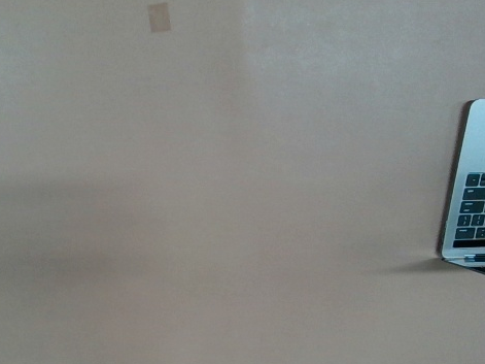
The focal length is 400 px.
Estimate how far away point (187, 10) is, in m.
0.460
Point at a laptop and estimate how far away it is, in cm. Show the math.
Position in the image: (476, 242)
Edge pixels: (476, 100), (476, 270)
Span in the image = 270 - 100 = 170 px
Actual span: about 23.1 cm
Distance from the camera = focal length * actual span / span in the image = 400 * 23.1 / 170 = 54.4 cm
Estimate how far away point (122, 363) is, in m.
0.614
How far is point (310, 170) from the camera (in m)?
0.520
